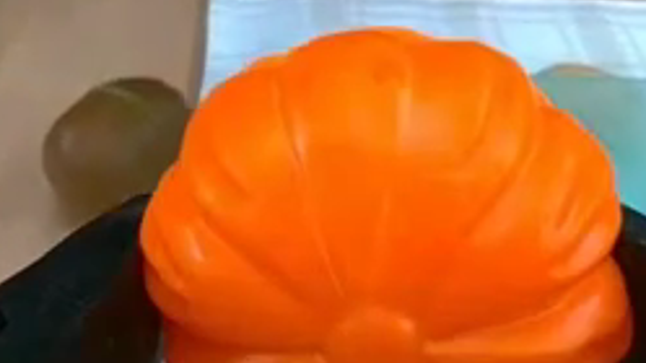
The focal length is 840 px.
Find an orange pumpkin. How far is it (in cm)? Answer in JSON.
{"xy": [385, 291], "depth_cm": 8.0}
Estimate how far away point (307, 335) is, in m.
0.082
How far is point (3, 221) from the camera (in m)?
0.338
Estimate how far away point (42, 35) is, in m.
0.443
